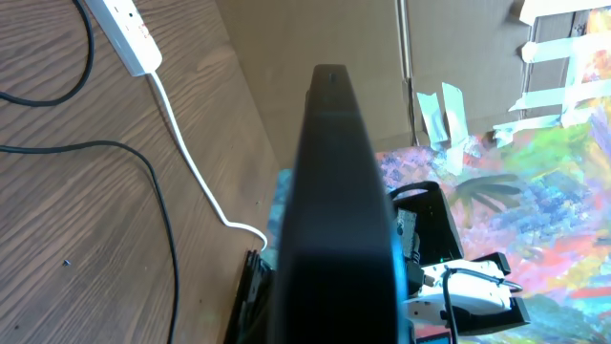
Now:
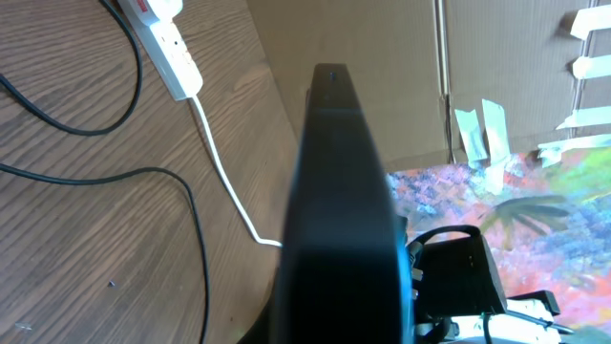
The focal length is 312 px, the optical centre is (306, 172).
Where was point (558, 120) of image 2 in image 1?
[510, 103]
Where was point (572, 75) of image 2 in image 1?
[521, 59]
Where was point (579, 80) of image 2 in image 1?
[528, 64]
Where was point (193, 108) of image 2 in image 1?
[152, 85]
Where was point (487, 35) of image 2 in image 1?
[445, 20]
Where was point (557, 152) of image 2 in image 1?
[509, 133]
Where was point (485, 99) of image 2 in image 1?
[444, 83]
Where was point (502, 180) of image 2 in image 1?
[462, 161]
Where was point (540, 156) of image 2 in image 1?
[495, 137]
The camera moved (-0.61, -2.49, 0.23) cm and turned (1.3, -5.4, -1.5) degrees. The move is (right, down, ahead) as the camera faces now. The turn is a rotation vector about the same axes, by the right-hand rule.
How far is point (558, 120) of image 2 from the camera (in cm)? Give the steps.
Match in image 1: (510, 103)
Lens distortion: small
Without the rotation = (510, 103) rotated by (-1.3, 5.4, 1.5) degrees = (556, 112)
Disparity in y = 112 − 120 = -8 px, too small to triangulate
Depth ≈ 81.5 cm
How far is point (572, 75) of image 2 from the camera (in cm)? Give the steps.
Match in image 1: (521, 59)
Lens distortion: small
Without the rotation = (521, 59) rotated by (-1.3, 5.4, 1.5) degrees = (569, 65)
Disparity in y = 65 − 75 = -10 px
Pixels from centre = 65 − 172 = -107 px
Depth = (focal length × move down − pixels from centre × move ahead) ÷ disparity = (312 × (-2.49) − (-107) × 0.23) ÷ (-10) = (-776.88 − (-24.61)) ÷ (-10) = -752.27 ÷ (-10) = 75.2 cm
